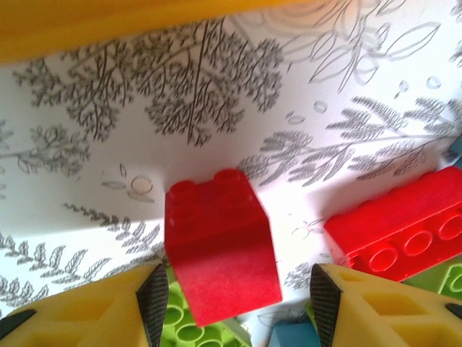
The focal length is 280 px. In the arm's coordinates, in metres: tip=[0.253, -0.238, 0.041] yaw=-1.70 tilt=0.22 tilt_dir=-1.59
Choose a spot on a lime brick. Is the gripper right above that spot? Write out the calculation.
Lime brick: pixel (188, 329)
Where the gripper would land: (238, 276)
Error right in the picture ≈ -0.019 m
Error up in the picture ≈ -0.048 m
Picture right, in the arm's axes = (cos(yaw), sin(yaw)) = (cos(-1.70), sin(-1.70)) = (-0.129, -0.992)
Picture up, in the arm's axes = (-sin(yaw), cos(yaw)) = (0.992, -0.129)
Move = error right * picture right + error up * picture up = -0.019 * (-0.129, -0.992) + (-0.048) * (0.992, -0.129) = (-0.045, 0.025) m
Goal = tip + move = (0.253, -0.238) + (-0.045, 0.025) = (0.208, -0.213) m
Length of the move = sqrt((-0.045)^2 + 0.025^2) = 0.051 m
Lined up (within 0.02 m)? 0.051 >= 0.02, so no
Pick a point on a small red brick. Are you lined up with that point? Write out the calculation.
Small red brick: pixel (220, 250)
Where the gripper would land: (238, 276)
Error right in the picture ≈ -0.006 m
Error up in the picture ≈ 0.016 m
Picture right, in the arm's axes = (cos(yaw), sin(yaw)) = (cos(-1.70), sin(-1.70)) = (-0.129, -0.992)
Picture up, in the arm's axes = (-sin(yaw), cos(yaw)) = (0.992, -0.129)
Move = error right * picture right + error up * picture up = -0.006 * (-0.129, -0.992) + 0.016 * (0.992, -0.129) = (0.017, 0.004) m
Goal = tip + move = (0.253, -0.238) + (0.017, 0.004) = (0.270, -0.234) m
Length of the move = sqrt(0.017^2 + 0.004^2) = 0.017 m
Lined up (within 0.02 m)? 0.017 < 0.02, so yes
